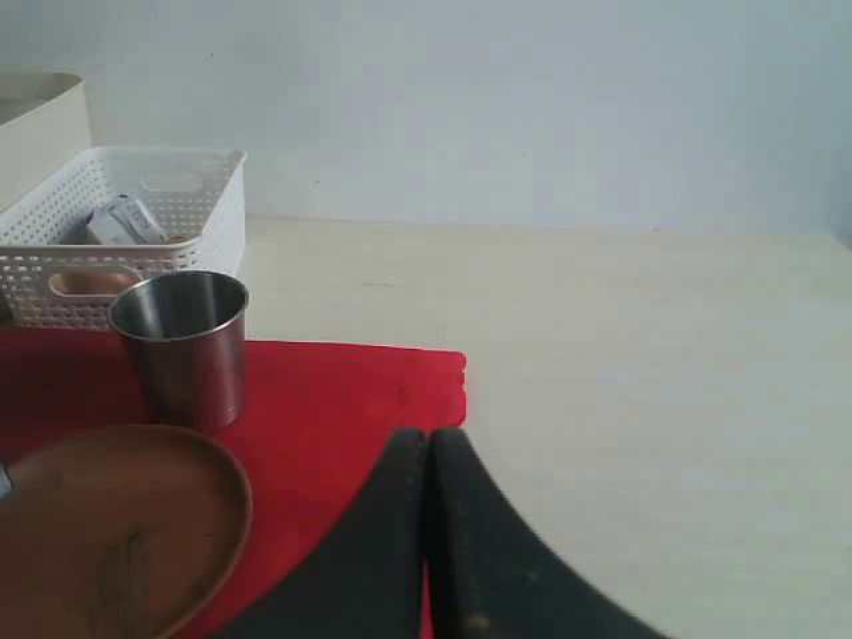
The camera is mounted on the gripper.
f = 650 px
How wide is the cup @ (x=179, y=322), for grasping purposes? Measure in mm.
About 63 millimeters

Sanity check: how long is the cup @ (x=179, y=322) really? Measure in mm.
About 93 millimeters

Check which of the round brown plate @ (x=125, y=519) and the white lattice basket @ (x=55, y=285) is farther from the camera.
The white lattice basket

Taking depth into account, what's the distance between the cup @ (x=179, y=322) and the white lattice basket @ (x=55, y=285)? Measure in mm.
About 103 millimeters

